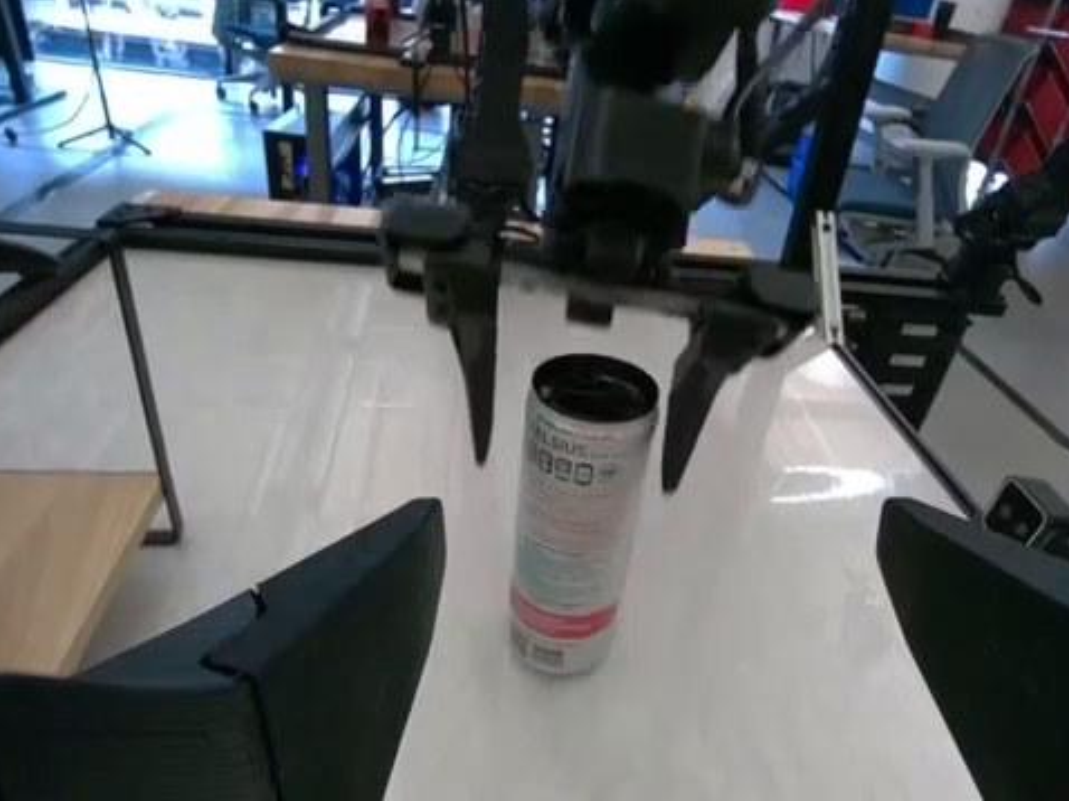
**Estimate the can at (593,401)'s real width, not how big it looks in the image. In mm, please. A rough figure will do. Tell me briefly.**
Approximately 51 millimeters.

**i need the depth for the can at (593,401)
In mm, please. A rough figure will do. Tell me briefly.**
294 millimeters from the camera.

